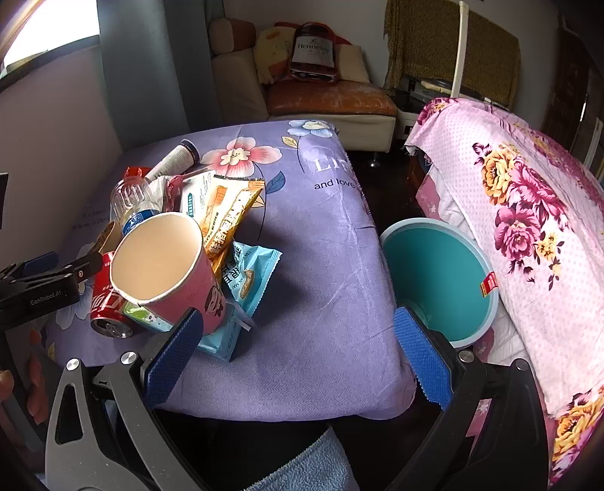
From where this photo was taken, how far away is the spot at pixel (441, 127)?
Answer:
About 51.8 centimetres.
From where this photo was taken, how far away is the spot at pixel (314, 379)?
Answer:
About 18.3 centimetres.
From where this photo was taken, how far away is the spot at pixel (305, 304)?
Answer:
About 23.0 centimetres.
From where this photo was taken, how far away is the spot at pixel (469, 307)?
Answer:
About 32.9 centimetres.
